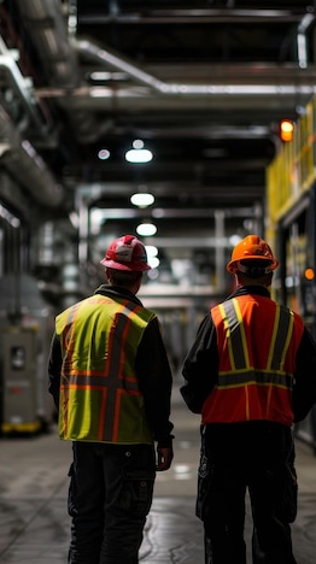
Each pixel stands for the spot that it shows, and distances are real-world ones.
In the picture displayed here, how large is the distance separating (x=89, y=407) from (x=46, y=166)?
18.4 metres

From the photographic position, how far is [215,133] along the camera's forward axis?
22.3 metres

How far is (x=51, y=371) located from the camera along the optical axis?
5.13m

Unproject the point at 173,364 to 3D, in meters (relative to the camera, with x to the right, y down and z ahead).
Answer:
(0.56, 3.04, 36.29)

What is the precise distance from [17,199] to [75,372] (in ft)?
52.6

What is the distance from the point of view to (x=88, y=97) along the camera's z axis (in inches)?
706

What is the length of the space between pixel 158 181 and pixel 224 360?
23.3 metres

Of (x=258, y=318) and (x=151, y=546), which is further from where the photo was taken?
(x=151, y=546)

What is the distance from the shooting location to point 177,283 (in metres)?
34.8

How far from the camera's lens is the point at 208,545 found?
483cm

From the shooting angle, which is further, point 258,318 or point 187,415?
point 187,415

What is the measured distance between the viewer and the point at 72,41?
655 inches

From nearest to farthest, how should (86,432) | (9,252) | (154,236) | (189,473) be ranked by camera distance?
(86,432) → (189,473) → (9,252) → (154,236)

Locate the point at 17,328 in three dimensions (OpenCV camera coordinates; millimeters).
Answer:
(-2418, 800, 17013)

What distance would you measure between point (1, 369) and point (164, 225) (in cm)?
1664

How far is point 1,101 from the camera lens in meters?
16.1

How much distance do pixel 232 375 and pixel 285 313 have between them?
0.42 m

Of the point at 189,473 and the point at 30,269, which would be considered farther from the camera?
the point at 30,269

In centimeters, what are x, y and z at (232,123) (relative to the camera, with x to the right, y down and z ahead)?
(157, -335, 2096)

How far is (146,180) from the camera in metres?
27.7

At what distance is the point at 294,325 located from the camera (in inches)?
195

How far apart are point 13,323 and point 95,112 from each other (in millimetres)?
5394

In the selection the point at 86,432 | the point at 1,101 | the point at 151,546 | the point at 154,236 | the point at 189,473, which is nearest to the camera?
the point at 86,432
